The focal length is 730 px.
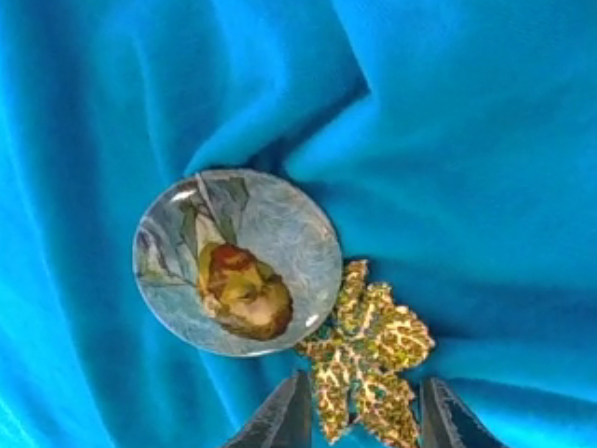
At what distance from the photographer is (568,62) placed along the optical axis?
0.370ft

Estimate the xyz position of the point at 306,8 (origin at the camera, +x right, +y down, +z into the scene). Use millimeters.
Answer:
(2, -37, 131)

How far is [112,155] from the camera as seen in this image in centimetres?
17.9

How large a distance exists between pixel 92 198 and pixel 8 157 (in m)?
0.037

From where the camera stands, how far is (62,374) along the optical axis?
9.29 inches

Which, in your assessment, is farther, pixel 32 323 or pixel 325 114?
pixel 32 323

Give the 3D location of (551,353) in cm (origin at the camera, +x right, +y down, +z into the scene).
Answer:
(4.8, 2.5, 13.4)

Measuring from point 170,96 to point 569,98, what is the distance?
83 millimetres

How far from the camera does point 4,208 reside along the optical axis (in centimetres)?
21.7

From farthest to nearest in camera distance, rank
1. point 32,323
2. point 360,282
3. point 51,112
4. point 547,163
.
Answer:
point 32,323, point 51,112, point 360,282, point 547,163

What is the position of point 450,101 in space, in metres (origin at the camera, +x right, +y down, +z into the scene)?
(0.026, -0.021, 0.124)

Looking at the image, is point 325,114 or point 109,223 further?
point 109,223

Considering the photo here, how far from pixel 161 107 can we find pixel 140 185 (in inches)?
1.01

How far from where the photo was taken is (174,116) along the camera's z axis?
0.527 feet

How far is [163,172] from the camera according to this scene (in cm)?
17.0

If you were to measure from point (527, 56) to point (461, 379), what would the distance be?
6.6 cm

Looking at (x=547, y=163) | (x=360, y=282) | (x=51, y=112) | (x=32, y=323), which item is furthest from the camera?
(x=32, y=323)

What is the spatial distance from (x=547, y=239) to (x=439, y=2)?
45 millimetres

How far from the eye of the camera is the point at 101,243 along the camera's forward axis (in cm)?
18.9

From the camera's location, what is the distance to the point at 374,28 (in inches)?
4.77

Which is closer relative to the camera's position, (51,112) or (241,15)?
(241,15)

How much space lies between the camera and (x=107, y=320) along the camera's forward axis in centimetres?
19.7

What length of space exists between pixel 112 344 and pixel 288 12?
108 millimetres
